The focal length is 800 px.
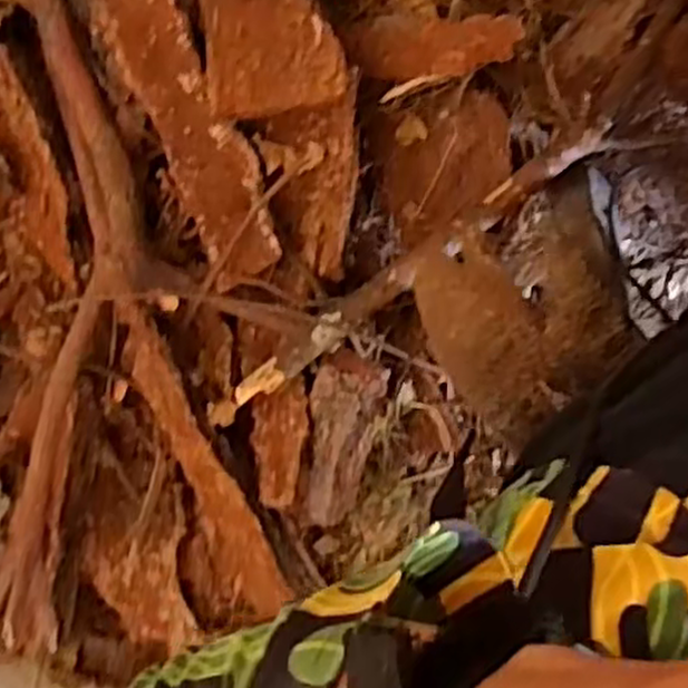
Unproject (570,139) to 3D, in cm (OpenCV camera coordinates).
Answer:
(17.3, -15.6, 57.7)

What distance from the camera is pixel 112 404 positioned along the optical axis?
2.277 feet

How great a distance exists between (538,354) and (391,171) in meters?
0.273

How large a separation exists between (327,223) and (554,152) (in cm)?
18.2

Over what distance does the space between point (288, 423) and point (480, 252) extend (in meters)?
0.284

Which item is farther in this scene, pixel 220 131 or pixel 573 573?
pixel 220 131

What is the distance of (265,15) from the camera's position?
57.2 cm

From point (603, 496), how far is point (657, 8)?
1.523 ft

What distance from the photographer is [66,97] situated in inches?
24.50

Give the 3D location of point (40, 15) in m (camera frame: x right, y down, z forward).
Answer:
(-0.239, -0.263, 0.616)

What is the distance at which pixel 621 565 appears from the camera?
11.29 inches

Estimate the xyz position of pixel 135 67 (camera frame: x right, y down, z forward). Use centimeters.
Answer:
(-15.6, -21.1, 58.9)

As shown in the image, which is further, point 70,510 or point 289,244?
point 70,510

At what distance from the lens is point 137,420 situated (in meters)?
0.743

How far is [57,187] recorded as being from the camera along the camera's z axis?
64.8 cm

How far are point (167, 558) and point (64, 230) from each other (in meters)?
0.303

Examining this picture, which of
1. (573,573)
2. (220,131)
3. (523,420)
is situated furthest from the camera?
(220,131)

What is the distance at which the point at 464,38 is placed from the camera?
0.569 metres

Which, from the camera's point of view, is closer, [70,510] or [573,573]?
[573,573]

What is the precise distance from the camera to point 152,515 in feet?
2.507

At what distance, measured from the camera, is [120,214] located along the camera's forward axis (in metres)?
0.628

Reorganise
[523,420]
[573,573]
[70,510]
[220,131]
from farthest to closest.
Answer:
[70,510], [220,131], [523,420], [573,573]

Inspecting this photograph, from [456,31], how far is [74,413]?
425 millimetres
